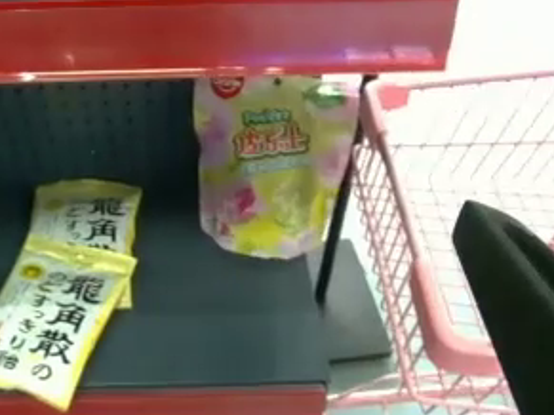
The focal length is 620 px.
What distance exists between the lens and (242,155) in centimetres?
67.7

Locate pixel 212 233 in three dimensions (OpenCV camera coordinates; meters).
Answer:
(-0.078, 0.031, 0.737)

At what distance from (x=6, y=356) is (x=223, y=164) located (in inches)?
11.96

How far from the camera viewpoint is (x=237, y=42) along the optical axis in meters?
0.329

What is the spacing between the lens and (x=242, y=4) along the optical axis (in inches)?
12.55

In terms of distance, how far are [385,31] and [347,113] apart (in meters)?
0.332

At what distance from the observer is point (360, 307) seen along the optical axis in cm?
133.3

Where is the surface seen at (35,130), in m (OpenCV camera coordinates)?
(-0.286, -0.092, 0.713)

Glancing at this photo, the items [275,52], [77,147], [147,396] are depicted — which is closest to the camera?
[275,52]

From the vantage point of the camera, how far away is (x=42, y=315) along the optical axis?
0.616m

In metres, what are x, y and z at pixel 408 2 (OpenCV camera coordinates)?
(0.063, -0.101, 0.333)

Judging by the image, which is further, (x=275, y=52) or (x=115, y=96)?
(x=115, y=96)

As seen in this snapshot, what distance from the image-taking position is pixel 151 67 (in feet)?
1.077

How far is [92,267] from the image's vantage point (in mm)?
670

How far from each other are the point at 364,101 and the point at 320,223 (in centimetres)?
16.5

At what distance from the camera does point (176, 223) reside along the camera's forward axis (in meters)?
0.754

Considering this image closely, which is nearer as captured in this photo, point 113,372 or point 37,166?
point 113,372

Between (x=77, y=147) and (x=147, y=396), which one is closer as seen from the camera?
(x=147, y=396)

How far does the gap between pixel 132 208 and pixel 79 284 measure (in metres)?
0.128

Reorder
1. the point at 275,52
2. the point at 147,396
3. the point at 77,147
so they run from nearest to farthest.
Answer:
1. the point at 275,52
2. the point at 147,396
3. the point at 77,147

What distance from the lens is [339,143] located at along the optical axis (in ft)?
2.231

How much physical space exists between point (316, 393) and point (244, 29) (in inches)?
16.37
